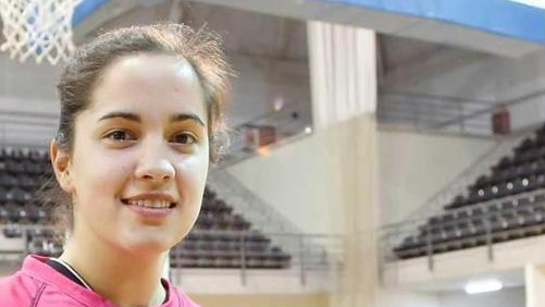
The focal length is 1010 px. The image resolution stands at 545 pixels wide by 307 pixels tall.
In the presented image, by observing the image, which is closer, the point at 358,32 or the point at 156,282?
the point at 156,282

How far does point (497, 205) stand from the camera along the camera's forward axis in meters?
14.5

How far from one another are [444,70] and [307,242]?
16.9 ft

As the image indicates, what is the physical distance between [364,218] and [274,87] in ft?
24.1

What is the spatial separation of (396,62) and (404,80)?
408 millimetres

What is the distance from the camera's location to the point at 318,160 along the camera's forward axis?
1593 cm

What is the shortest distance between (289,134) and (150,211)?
712 inches

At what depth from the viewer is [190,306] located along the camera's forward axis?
1.61 metres

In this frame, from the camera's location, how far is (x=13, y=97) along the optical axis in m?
17.7

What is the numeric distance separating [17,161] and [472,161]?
7620 millimetres

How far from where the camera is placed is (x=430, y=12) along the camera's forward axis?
577 cm

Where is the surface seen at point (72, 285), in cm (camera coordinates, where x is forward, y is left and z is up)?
(140, 28, -18)

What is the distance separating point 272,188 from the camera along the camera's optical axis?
17282 millimetres

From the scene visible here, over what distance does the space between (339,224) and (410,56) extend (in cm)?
694

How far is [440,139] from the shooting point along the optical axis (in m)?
17.0

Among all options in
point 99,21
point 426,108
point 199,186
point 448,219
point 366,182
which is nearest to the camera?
point 199,186

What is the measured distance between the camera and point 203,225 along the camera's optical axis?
52.5 ft

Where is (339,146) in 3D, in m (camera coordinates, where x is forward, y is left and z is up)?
(13.29, -0.88, 0.09)

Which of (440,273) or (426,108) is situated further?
(426,108)

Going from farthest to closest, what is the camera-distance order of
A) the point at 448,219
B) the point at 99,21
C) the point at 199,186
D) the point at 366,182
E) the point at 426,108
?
the point at 426,108 → the point at 448,219 → the point at 366,182 → the point at 99,21 → the point at 199,186

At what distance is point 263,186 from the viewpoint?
17539mm

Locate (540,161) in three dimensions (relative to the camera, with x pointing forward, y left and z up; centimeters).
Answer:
(1533, -399, -12)

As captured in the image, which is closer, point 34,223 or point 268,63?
point 34,223
